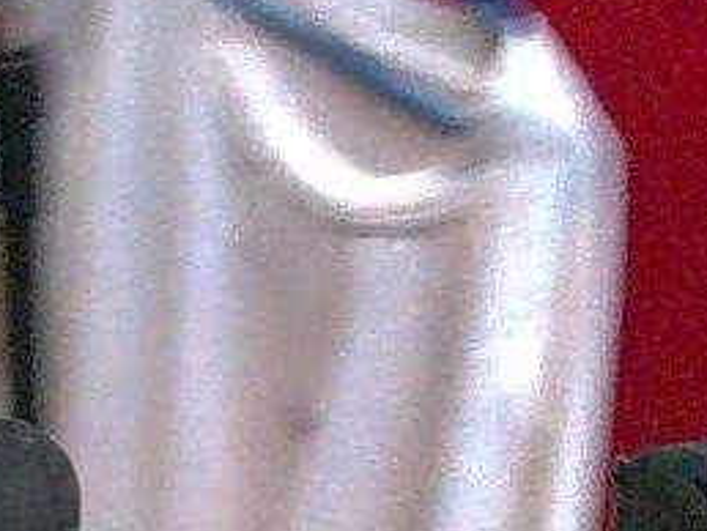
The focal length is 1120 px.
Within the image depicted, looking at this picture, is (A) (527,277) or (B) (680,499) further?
(A) (527,277)

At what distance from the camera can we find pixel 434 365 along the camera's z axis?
39.3cm

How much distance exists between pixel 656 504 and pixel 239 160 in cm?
37.4

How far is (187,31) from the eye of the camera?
457 millimetres

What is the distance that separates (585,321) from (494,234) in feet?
0.131

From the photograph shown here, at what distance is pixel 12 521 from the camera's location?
0.081 meters

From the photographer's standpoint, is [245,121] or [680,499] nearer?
[680,499]

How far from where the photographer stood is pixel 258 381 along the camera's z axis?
0.471m

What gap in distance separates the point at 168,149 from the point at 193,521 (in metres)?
0.176

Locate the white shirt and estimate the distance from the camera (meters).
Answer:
(327, 431), 0.436 meters

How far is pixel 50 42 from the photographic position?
0.442 meters

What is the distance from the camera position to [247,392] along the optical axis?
47.6cm

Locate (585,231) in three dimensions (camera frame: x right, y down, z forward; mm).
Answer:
(70, -10, 351)

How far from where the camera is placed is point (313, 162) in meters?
0.426

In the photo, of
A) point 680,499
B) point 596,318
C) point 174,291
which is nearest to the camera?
point 680,499

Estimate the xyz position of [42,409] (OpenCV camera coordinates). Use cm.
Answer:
(-14.7, 6.8, 51.4)

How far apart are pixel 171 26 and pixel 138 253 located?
0.101 metres

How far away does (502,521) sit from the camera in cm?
38.0
